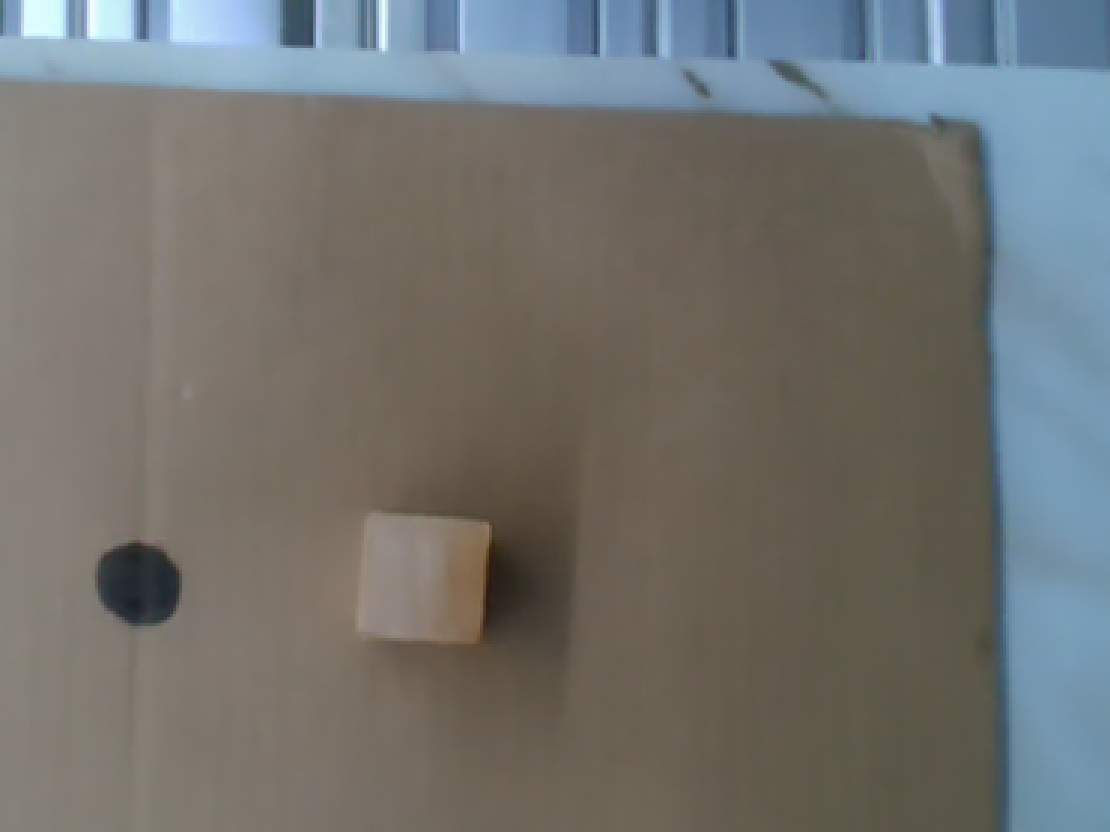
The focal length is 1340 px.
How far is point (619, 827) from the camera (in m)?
0.345
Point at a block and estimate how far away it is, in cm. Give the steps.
Location: (425, 553)
Edge pixels: (419, 642), (428, 517)
Size in the image = sqrt((428 - 419)^2 + (642 - 517)^2) = 125 px
Actual size ≈ 3.0 cm
Depth = focal length * actual size / size in the image = 1340 * 3.0 / 125 = 32.2 cm
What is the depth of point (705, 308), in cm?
35.9
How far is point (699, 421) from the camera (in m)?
0.356
